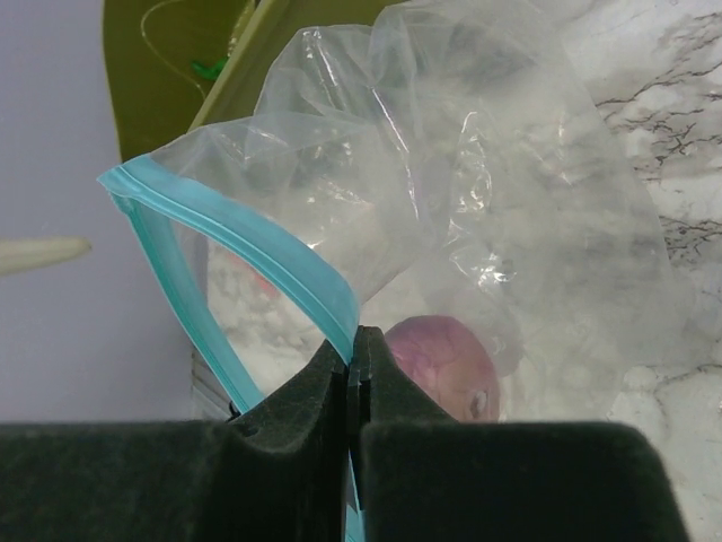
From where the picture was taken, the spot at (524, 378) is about 35.2cm away.
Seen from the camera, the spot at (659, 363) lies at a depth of 28.1cm.
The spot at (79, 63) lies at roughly 65.9cm from the camera.
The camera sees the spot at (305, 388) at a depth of 9.4cm.
